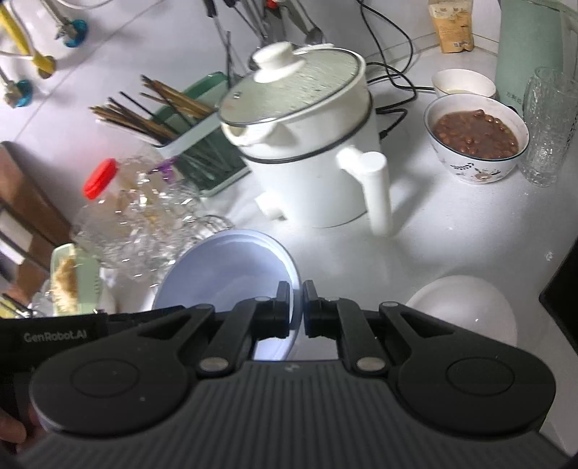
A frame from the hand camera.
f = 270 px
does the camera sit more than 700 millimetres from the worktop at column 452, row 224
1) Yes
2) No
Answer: 2)
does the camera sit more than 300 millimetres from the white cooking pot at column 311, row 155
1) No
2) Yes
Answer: 1)
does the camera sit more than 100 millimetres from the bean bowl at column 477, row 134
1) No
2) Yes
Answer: 2)
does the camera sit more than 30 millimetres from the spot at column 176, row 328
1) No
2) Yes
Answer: 2)
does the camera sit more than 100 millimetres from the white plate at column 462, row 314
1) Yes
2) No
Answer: 1)
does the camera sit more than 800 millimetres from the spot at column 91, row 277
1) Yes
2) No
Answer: 2)
